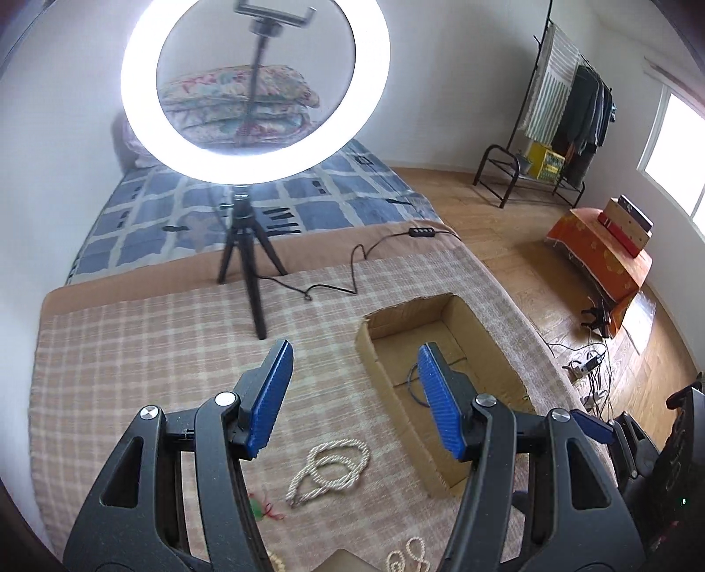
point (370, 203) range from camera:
27.9 inches.
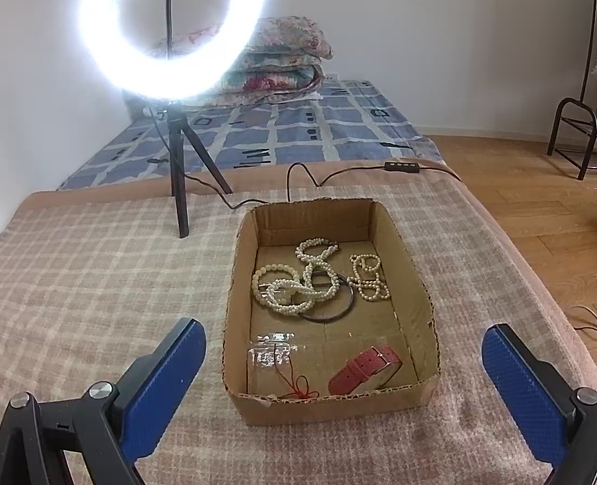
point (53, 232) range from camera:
20.4 inches.
